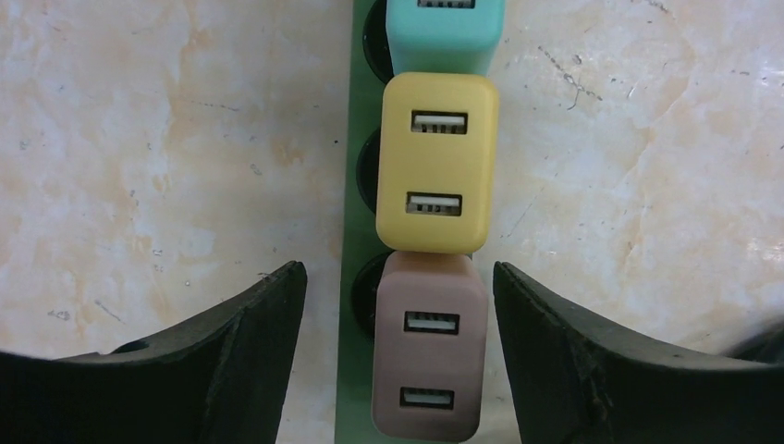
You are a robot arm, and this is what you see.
> How far across, left or right, is the teal plug at pixel (x=442, y=32) from the jaws, in meters? Answer in JSON. Count right as positive.
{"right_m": 0.009}
> how far from the yellow plug at pixel (x=439, y=115) are the gripper tips right now
(in meters) Answer in JSON.
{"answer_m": 0.075}
> Report the depth value at the teal plug at pixel (x=442, y=32). (in meters) Answer in JSON.
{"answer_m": 0.084}
